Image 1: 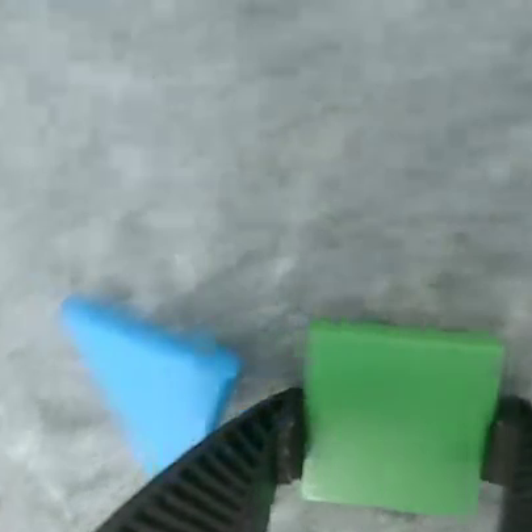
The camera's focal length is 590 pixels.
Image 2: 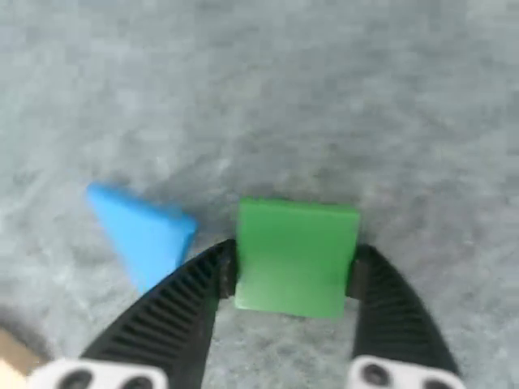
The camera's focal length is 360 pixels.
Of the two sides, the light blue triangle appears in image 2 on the left.
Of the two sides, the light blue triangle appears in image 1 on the left.
